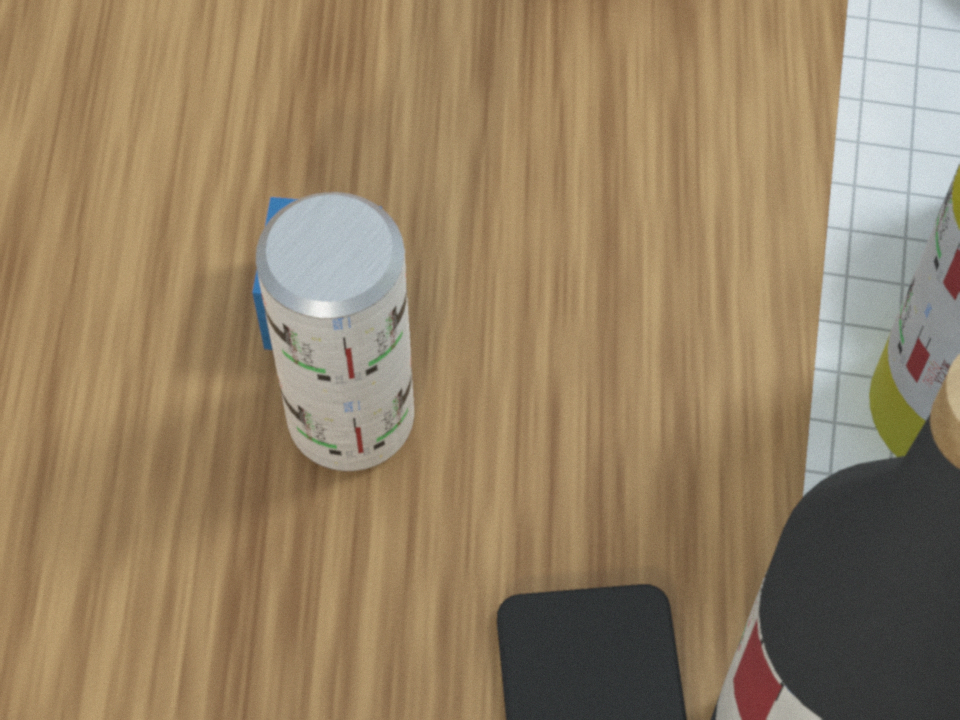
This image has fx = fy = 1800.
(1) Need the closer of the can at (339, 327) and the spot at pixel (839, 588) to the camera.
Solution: The spot at pixel (839, 588).
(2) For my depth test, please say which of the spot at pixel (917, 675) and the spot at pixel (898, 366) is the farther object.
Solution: The spot at pixel (898, 366).
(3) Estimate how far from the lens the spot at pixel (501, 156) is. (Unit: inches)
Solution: Around 32.4 inches.
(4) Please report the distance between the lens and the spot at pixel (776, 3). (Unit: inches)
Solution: Around 34.1 inches.
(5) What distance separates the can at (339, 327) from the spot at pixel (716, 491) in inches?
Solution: Around 7.6 inches.
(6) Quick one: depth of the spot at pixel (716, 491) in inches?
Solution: Around 29.2 inches.
